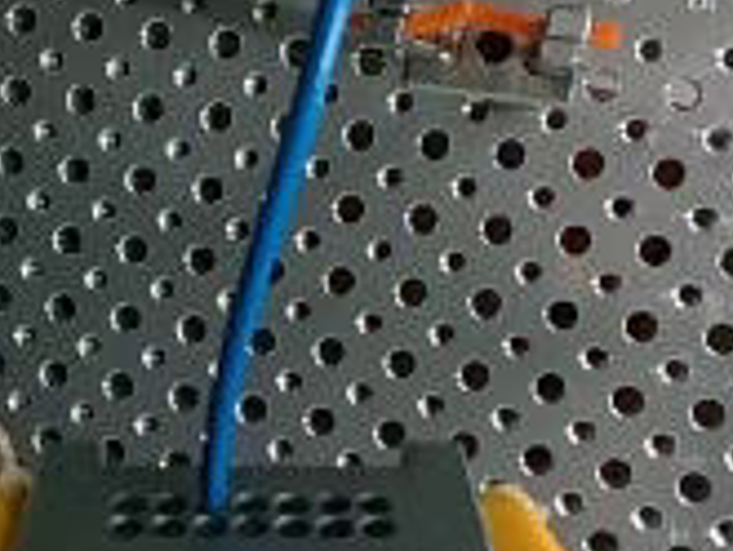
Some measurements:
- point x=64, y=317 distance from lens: 38.5 cm
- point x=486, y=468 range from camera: 37.0 cm
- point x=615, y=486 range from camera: 36.6 cm
